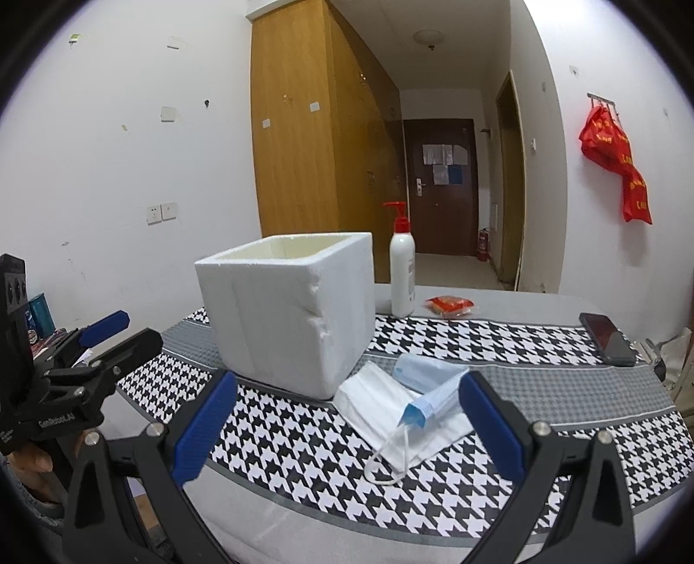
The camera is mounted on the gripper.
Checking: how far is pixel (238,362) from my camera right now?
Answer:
From the lens, pixel (238,362) is about 0.32 m away.
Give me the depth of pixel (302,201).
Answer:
Pixel (302,201) lies at roughly 1.56 m from the camera.
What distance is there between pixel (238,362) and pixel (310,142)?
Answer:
The straight-line distance between pixel (238,362) and pixel (310,142) is 1.47 m.
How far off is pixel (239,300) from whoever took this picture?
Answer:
Relative to the camera, pixel (239,300) sits at a depth of 0.28 m.
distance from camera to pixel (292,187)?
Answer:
Measured from the camera, pixel (292,187) is 1.55 m away.
